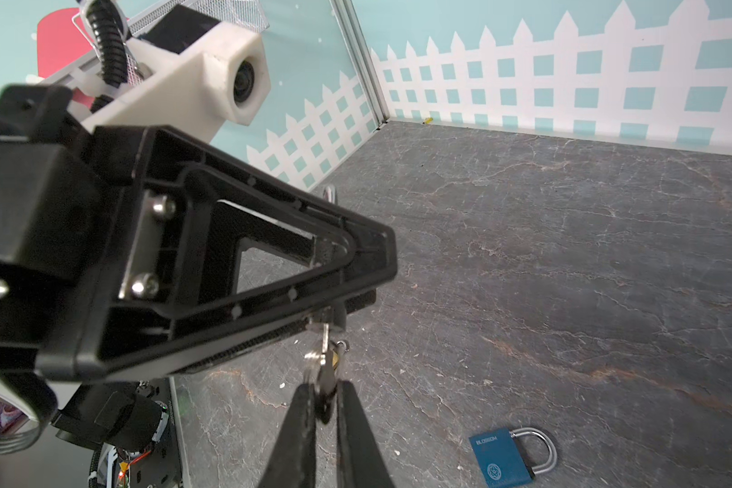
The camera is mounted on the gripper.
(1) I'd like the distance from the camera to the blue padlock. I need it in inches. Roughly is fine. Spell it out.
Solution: Ten inches.
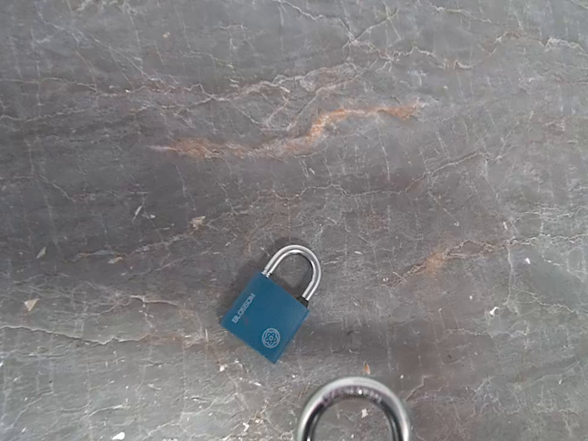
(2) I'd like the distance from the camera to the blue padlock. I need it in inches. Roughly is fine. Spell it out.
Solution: Nine inches.
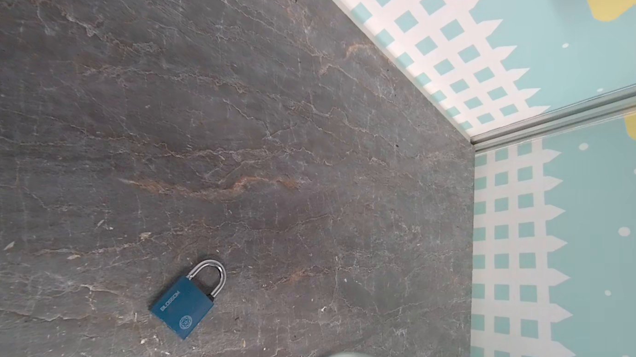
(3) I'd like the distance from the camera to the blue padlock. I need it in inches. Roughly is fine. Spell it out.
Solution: Ten inches.
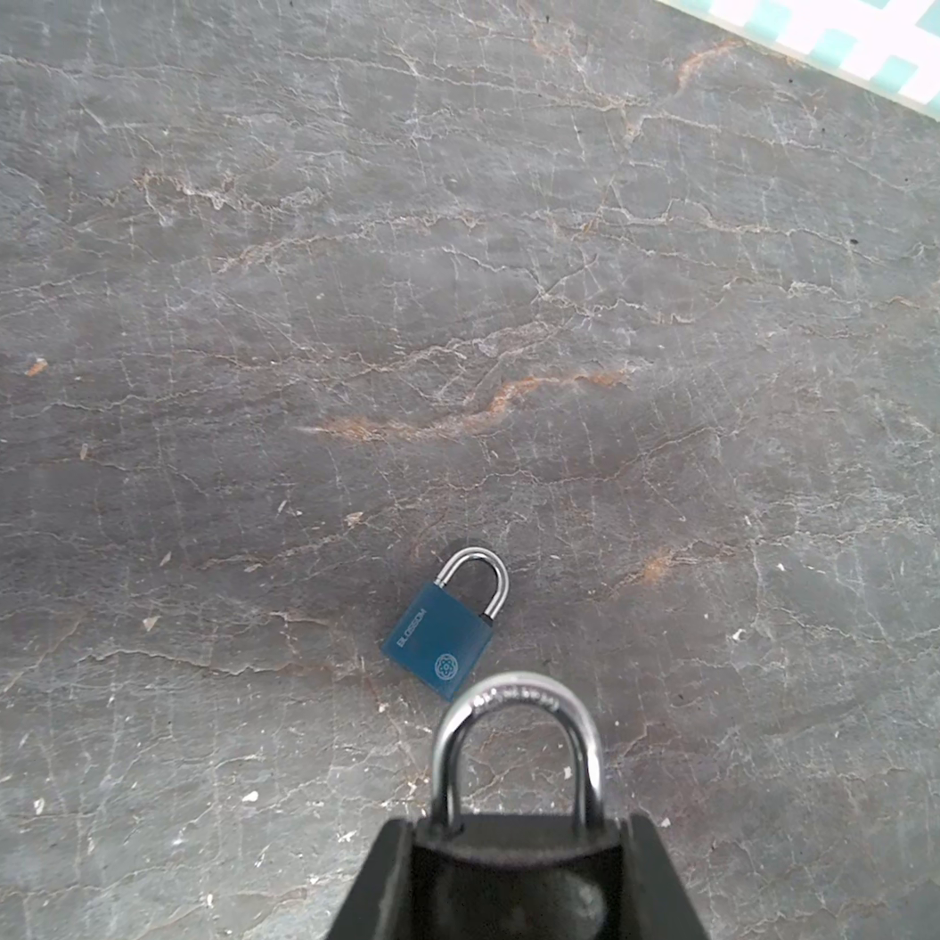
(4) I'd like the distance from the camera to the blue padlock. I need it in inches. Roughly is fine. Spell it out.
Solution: Ten inches.
